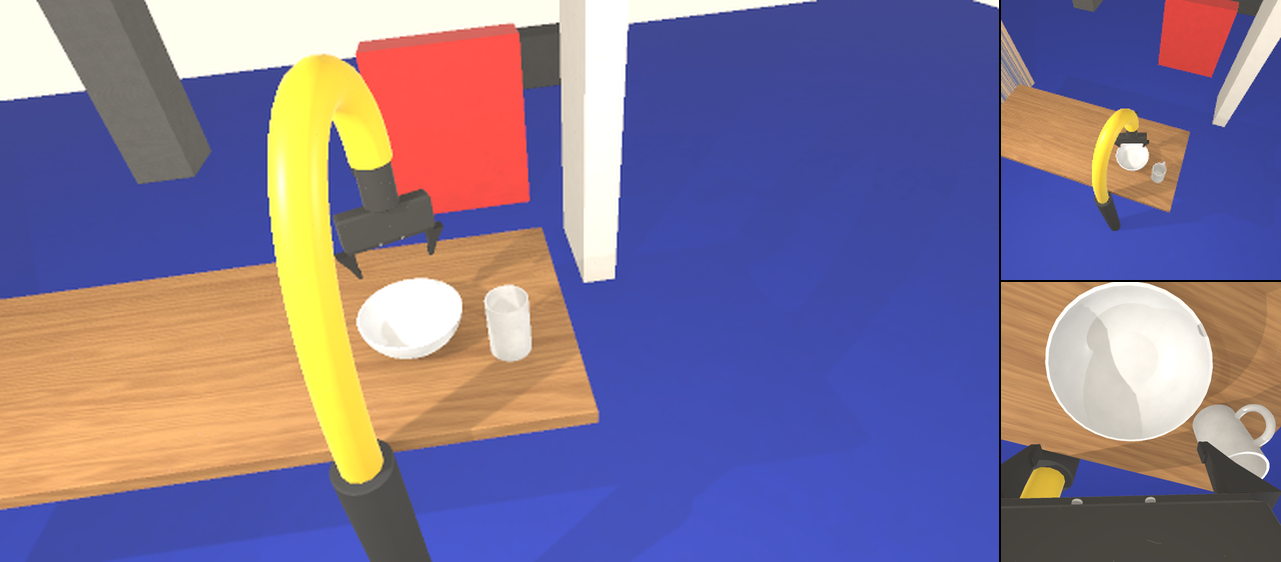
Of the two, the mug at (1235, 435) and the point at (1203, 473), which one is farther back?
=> point at (1203, 473)
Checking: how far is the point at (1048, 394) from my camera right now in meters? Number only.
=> 0.309
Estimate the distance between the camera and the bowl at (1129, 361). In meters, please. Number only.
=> 0.279
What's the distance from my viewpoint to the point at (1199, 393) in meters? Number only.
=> 0.250
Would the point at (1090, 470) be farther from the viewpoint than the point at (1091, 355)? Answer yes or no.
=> yes
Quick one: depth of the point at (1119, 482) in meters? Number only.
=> 1.624
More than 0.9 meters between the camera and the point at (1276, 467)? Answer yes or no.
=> yes
